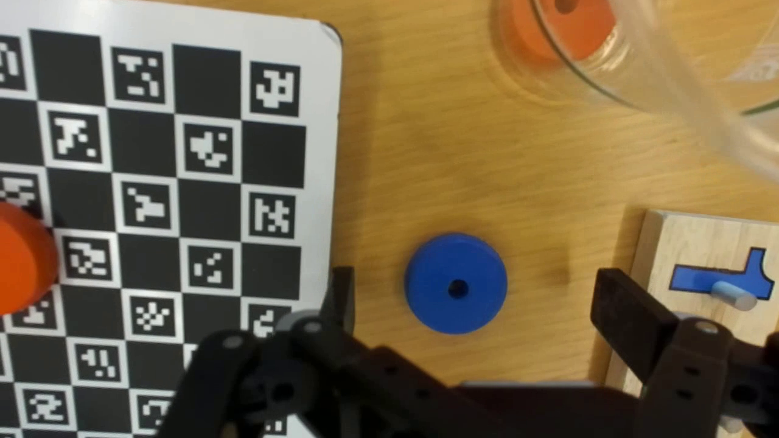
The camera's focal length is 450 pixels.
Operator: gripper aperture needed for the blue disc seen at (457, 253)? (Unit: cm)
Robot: Somewhere near 3.8 cm.
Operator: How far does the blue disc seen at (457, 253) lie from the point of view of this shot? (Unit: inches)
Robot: Depth: 6.3 in.
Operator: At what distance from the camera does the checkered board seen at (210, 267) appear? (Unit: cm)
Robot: 15.1 cm.
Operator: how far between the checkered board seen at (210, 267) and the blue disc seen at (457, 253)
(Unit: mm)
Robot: It comes to 85 mm.
